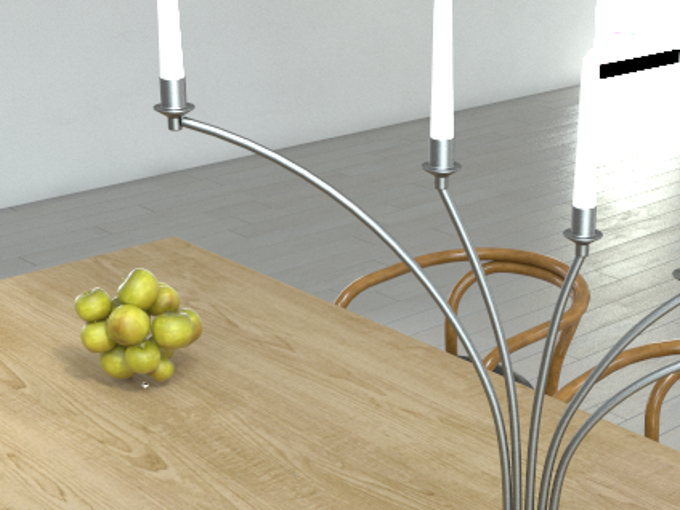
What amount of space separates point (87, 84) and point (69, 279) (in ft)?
11.0

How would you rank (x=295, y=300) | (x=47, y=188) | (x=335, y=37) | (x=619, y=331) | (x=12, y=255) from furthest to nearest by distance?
1. (x=335, y=37)
2. (x=47, y=188)
3. (x=12, y=255)
4. (x=619, y=331)
5. (x=295, y=300)

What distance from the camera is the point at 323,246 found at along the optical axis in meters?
5.68

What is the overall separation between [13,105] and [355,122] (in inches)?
73.5

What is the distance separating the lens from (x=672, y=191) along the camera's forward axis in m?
6.33

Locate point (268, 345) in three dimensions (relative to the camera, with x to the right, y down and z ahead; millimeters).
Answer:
(-133, 172, 2727)

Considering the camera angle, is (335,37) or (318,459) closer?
(318,459)

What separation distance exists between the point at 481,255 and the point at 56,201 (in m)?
3.22

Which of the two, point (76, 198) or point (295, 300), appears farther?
point (76, 198)

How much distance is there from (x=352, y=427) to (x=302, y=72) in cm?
477

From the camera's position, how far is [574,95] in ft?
26.6

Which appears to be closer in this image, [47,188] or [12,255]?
[12,255]

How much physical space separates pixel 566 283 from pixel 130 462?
2.87ft

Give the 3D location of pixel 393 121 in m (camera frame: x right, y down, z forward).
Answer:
(0.28, -0.70, 7.48)

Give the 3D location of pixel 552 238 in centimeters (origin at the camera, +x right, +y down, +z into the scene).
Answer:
(86, -7, 574)

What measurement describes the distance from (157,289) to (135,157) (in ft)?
13.5

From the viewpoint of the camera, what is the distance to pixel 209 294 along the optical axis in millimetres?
2987

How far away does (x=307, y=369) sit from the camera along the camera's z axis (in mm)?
2620

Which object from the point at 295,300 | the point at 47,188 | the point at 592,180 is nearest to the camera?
the point at 592,180

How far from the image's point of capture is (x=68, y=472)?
227 centimetres

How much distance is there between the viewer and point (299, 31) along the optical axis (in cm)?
694

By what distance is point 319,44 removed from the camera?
23.1ft

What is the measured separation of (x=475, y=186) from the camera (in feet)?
21.1
